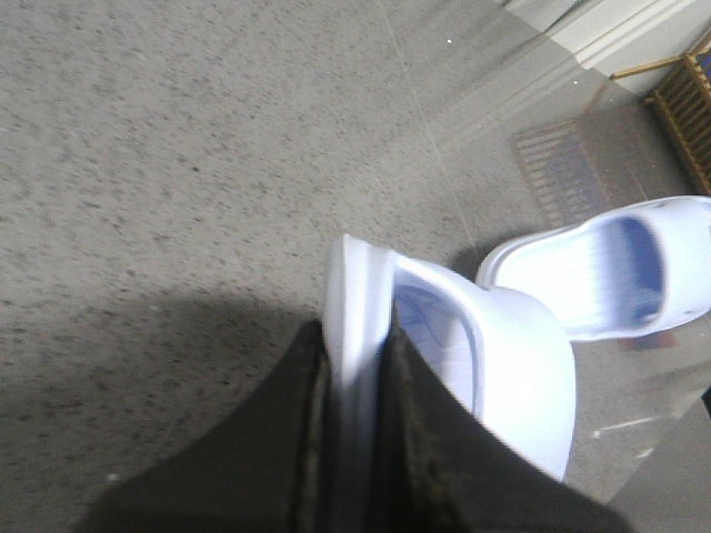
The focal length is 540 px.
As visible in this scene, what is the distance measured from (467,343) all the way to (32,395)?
0.151 metres

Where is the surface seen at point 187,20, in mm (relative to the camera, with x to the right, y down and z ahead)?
(-102, -134, 332)

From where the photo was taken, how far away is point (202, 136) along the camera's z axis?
300 millimetres

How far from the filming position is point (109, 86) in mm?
271

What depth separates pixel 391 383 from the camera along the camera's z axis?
100 millimetres

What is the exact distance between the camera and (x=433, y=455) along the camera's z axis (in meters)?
0.071

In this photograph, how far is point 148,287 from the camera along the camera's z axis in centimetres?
24.0

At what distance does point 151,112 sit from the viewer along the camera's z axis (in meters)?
0.282

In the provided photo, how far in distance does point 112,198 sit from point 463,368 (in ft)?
0.562

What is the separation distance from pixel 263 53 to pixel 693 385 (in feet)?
2.286

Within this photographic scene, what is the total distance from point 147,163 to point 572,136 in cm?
70.1

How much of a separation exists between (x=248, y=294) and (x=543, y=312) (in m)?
0.141

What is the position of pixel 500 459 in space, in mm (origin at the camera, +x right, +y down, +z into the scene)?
(19, 28, 72)

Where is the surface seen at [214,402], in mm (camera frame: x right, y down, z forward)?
(-62, 70, 239)

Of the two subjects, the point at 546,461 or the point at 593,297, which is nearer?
the point at 546,461

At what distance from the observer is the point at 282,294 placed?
291 millimetres

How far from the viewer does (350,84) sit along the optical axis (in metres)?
0.436

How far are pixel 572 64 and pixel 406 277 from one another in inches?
39.55

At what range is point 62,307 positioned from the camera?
0.694 feet

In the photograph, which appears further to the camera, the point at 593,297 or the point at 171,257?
the point at 593,297

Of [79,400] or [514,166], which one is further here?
[514,166]

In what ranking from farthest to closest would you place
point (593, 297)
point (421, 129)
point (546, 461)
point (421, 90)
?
1. point (421, 90)
2. point (421, 129)
3. point (593, 297)
4. point (546, 461)

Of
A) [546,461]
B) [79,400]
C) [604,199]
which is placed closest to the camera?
[546,461]
